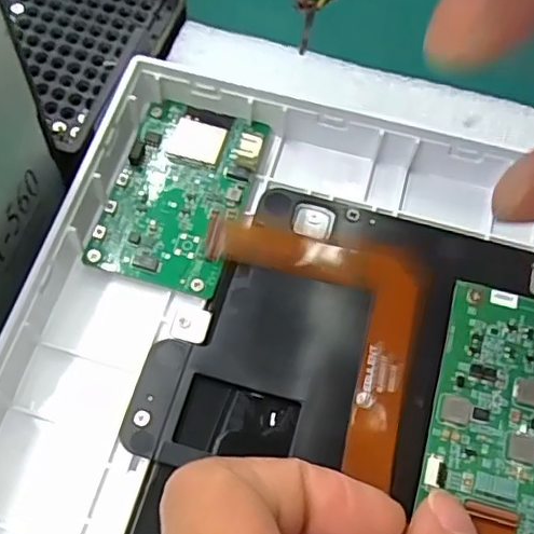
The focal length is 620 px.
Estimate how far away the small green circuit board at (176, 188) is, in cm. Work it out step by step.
Edge pixels: (208, 111), (145, 281)
Real size: about 5.5 cm
Size in the image = sqrt((208 - 145)^2 + (281 - 111)^2) = 181 px
Distance = focal length * real size / size in the image = 620 * 5.5 / 181 = 18.8 cm
